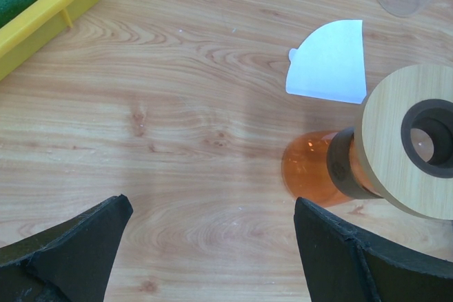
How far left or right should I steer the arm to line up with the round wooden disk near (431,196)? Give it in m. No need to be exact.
right 0.16m
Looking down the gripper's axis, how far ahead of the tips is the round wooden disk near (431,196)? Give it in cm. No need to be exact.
4cm
